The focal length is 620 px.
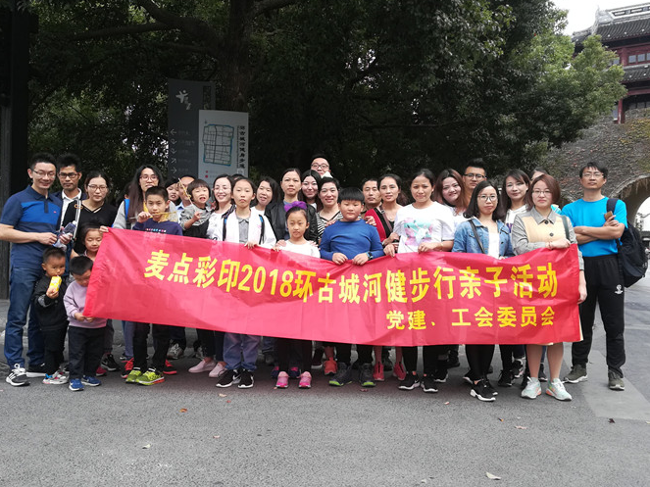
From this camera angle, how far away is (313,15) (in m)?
11.1

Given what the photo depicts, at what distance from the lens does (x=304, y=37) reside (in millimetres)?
11939

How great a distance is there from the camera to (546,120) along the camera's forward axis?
625 inches

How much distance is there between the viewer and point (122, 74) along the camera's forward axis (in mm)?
12829

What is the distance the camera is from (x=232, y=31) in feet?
36.1

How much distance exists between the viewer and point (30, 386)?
494 cm

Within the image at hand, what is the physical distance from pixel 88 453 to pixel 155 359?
191cm

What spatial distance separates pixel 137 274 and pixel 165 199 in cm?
71

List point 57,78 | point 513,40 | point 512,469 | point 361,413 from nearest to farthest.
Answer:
point 512,469 → point 361,413 → point 57,78 → point 513,40

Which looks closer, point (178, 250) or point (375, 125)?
point (178, 250)

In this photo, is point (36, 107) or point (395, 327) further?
point (36, 107)

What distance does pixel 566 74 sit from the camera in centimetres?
1629

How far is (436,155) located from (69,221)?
12311mm

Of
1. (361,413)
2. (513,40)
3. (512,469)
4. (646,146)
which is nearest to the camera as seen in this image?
(512,469)

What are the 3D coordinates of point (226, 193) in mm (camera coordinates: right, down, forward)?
(-875, -446, 5512)

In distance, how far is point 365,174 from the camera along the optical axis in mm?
16719

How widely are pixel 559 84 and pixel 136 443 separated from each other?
15.2 metres

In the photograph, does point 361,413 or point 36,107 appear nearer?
point 361,413

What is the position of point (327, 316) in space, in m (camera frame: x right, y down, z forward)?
(0.02, 0.61, 5.19)

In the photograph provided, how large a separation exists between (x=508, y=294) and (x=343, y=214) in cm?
151

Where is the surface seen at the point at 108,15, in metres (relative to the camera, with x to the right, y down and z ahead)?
(-4.27, -4.50, 12.05)

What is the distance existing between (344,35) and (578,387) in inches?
353

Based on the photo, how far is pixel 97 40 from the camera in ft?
40.0
